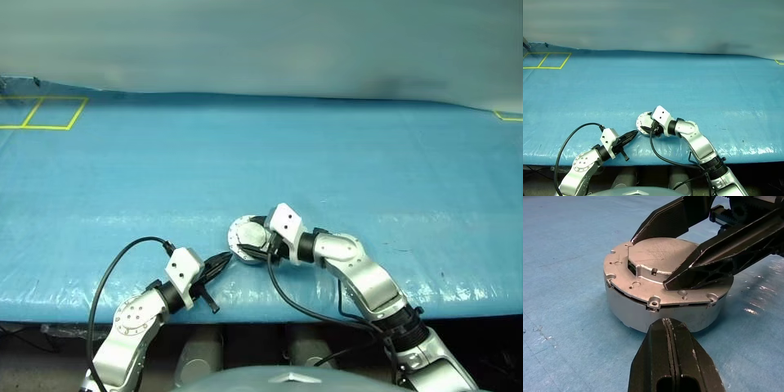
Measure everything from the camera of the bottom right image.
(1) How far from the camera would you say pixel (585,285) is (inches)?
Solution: I'd estimate 7 inches.
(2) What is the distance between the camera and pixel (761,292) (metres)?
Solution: Maybe 0.19 metres.
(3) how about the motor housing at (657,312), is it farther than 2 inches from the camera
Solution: Yes
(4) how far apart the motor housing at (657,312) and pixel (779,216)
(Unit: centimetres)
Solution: 9 centimetres
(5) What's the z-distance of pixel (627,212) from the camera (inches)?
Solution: I'd say 15 inches.
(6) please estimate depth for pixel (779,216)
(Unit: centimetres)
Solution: Pixel (779,216) sits about 11 centimetres away.
